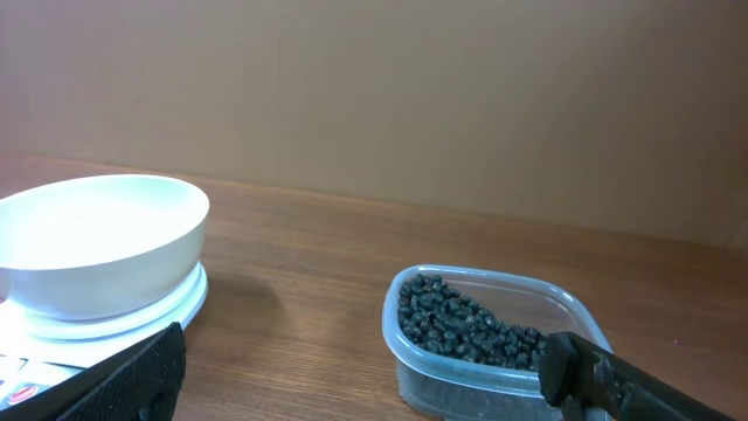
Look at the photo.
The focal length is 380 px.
Image-space vertical direction needed to move the white scale at x=78, y=343 onto the white bowl at x=102, y=234: up or down?
Answer:
up
Would you say the claw sits to the right of the white bowl at x=102, y=234? (Y/N)
Answer:
Y.
Which side should the gripper move toward to decrease its distance from the white scale at x=78, y=343?
Answer:
left
